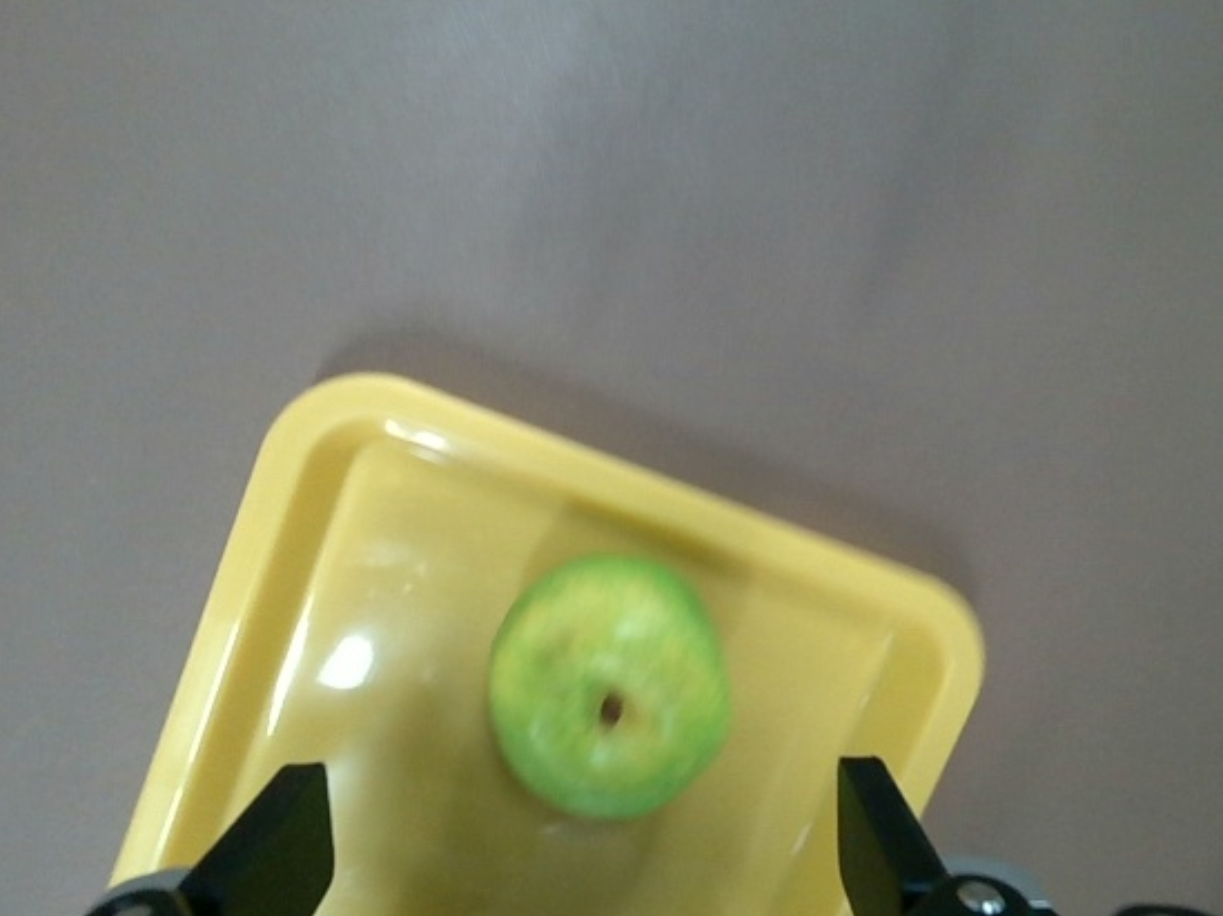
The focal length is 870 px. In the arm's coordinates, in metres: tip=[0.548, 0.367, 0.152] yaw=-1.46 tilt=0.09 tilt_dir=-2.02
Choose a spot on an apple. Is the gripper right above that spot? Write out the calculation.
Apple: at (609, 687)
Going straight down, the gripper lands at: (577, 610)
Gap right in the picture ≈ 0.009 m
Gap up in the picture ≈ -0.022 m
Picture right, in the arm's axes = (cos(yaw), sin(yaw)) = (cos(-1.46), sin(-1.46)) = (0.111, -0.994)
Picture up, in the arm's axes = (-sin(yaw), cos(yaw)) = (0.994, 0.111)
Move = gap right × picture right + gap up × picture up = 0.009 × (0.111, -0.994) + (-0.022) × (0.994, 0.111) = (-0.021, -0.011) m
New position = tip + move = (0.548, 0.367) + (-0.021, -0.011) = (0.527, 0.356) m
Distance to move = √((-0.021)² + (-0.011)²) = 0.024 m
Lined up (within 0.02 m)? 0.024 ≥ 0.02, so no
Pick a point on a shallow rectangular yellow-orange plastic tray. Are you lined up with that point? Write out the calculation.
Shallow rectangular yellow-orange plastic tray: at (402, 509)
Going straight down, the gripper lands at: (577, 610)
Gap right in the picture ≈ -0.061 m
Gap up in the picture ≈ 0.021 m
Picture right, in the arm's axes = (cos(yaw), sin(yaw)) = (cos(-1.46), sin(-1.46)) = (0.111, -0.994)
Picture up, in the arm's axes = (-sin(yaw), cos(yaw)) = (0.994, 0.111)
Move = gap right × picture right + gap up × picture up = -0.061 × (0.111, -0.994) + 0.021 × (0.994, 0.111) = (0.014, 0.063) m
New position = tip + move = (0.548, 0.367) + (0.014, 0.063) = (0.562, 0.430) m
Distance to move = √(0.014² + 0.063²) = 0.065 m
Lined up (within 0.02 m)? 0.065 ≥ 0.02, so no
